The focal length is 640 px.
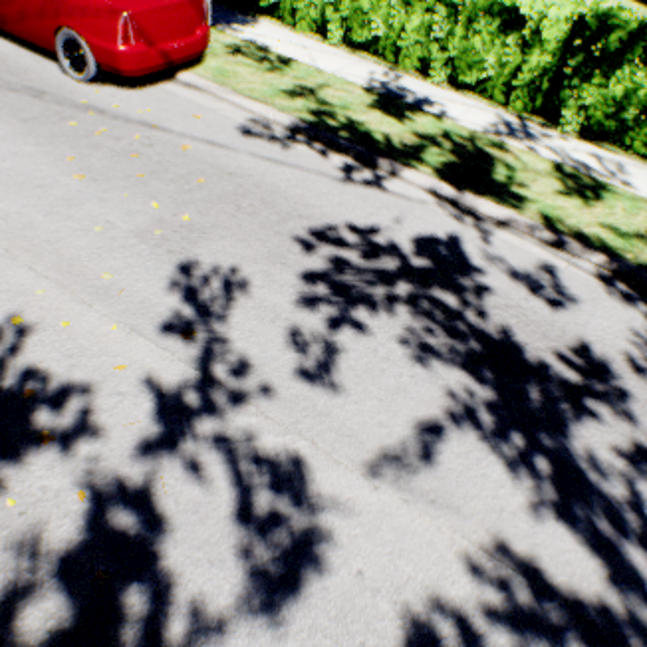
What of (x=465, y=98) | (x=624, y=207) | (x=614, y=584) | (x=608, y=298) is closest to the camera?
(x=614, y=584)

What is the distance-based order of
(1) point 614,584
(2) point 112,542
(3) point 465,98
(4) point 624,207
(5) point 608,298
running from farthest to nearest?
(3) point 465,98
(4) point 624,207
(5) point 608,298
(1) point 614,584
(2) point 112,542

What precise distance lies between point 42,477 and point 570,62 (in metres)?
9.21

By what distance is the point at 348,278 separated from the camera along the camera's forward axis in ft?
21.3

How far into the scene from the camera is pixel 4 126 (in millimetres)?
7804

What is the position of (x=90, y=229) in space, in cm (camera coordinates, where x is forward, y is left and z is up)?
(647, 236, 95)

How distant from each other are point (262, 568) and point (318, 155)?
589 centimetres

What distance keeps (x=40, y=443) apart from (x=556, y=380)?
14.3ft

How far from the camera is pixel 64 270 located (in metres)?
5.91

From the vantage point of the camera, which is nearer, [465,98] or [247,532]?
[247,532]

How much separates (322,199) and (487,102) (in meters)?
4.61

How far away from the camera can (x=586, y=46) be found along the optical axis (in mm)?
9496

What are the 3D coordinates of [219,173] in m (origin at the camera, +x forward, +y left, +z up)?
(7.73, 1.26, 1.81)

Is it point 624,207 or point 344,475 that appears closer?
point 344,475

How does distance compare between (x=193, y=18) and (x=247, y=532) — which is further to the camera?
(x=193, y=18)

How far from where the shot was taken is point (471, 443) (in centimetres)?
505

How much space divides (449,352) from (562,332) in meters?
1.34

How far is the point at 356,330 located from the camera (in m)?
5.90

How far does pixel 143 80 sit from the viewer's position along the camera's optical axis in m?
9.49

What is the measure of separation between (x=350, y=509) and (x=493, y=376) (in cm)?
203

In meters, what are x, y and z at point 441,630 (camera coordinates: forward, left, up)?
(3.86, -0.73, -1.89)

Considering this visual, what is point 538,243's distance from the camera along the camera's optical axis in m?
7.64

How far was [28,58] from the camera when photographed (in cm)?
944
